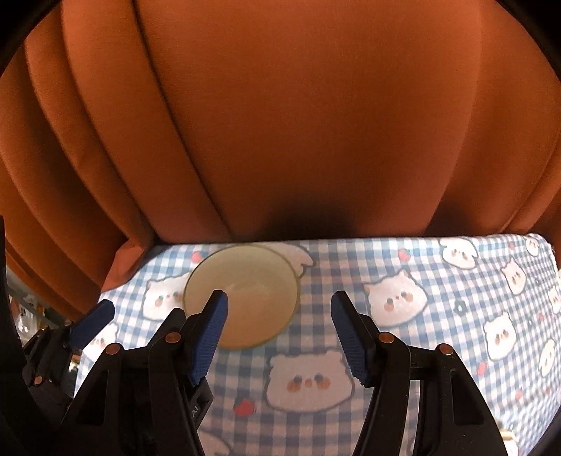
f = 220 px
- which of the spot at pixel (338, 94) and the spot at pixel (402, 320) does the camera see from farther away
- The spot at pixel (402, 320) is deeper.
- Measure the spot at pixel (168, 98) to the spot at pixel (181, 112), straight line. [cm]
- I'd say 2.1 cm.
- What's the distance to the spot at pixel (246, 280) from the camera position, in cm?
- 26.1 cm, roughly.
- Give me the depth of the spot at pixel (419, 321). [cm]
- About 23.8 cm.
